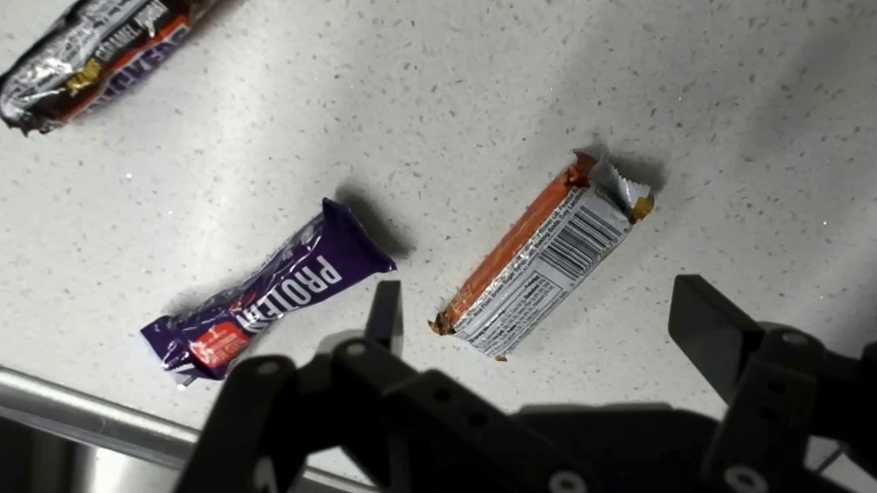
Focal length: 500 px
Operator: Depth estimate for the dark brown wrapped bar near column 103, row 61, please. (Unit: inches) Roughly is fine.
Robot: Along the camera's viewing axis, the dark brown wrapped bar near column 103, row 61 is 8 in out.
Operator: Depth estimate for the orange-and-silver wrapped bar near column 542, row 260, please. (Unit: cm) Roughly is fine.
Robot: The orange-and-silver wrapped bar near column 542, row 260 sits 23 cm from the camera.
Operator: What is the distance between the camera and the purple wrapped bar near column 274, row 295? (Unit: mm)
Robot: The estimated depth of the purple wrapped bar near column 274, row 295 from the camera is 242 mm.
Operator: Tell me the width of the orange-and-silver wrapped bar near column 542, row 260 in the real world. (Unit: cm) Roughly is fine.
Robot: The orange-and-silver wrapped bar near column 542, row 260 is roughly 4 cm across.
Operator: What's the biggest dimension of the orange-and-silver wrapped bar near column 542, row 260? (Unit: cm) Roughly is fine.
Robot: A ruler laid along the orange-and-silver wrapped bar near column 542, row 260 would read about 11 cm.
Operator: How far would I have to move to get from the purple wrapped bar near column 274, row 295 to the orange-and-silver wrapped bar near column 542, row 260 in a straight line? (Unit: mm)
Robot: A string stretched from the purple wrapped bar near column 274, row 295 to the orange-and-silver wrapped bar near column 542, row 260 would measure 128 mm.
